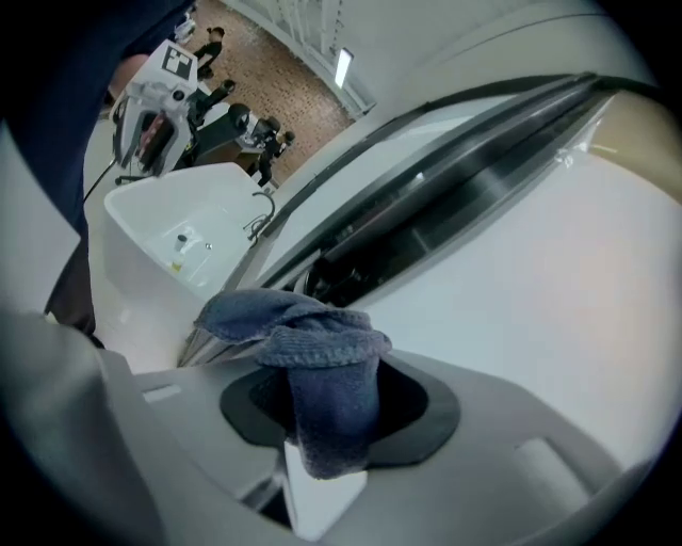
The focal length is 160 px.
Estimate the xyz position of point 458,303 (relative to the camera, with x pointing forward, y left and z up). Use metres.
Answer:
(0.128, -0.108, -0.032)

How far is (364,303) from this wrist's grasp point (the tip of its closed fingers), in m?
0.098

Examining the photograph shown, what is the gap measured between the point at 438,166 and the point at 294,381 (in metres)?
0.301

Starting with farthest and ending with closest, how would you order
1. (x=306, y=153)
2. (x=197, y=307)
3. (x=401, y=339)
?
(x=306, y=153), (x=197, y=307), (x=401, y=339)

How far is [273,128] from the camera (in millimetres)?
2070

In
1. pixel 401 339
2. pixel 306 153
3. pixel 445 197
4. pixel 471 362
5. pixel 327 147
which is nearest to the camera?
pixel 471 362

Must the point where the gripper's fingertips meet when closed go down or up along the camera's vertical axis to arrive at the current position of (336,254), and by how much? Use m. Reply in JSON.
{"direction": "up", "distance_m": 0.076}

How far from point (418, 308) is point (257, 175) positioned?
316.2 centimetres

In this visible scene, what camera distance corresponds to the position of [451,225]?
0.544ft

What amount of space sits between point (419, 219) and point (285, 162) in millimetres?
4121

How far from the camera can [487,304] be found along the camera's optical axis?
10.9cm

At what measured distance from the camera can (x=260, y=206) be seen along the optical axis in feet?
4.979

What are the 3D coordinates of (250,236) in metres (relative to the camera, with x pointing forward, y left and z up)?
(1.074, 0.663, 0.240)

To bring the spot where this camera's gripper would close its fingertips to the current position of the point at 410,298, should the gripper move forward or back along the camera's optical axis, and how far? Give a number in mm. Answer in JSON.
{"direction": "forward", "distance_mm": 59}

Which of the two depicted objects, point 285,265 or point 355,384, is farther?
point 285,265

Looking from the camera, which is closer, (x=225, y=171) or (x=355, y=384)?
(x=355, y=384)

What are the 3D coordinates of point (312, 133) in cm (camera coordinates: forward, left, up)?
(296.9, 65.0, 305.0)

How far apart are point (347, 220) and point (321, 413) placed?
252 millimetres

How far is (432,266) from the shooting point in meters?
0.170

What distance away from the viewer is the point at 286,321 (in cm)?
9.1

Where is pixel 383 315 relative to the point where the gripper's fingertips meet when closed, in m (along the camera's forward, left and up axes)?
(0.069, -0.054, 0.001)

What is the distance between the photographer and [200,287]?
2.007 ft

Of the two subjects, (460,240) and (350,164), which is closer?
(460,240)

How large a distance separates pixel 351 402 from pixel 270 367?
0.153 feet

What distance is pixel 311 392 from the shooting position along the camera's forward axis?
0.071 metres

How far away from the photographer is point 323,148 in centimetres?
219.1
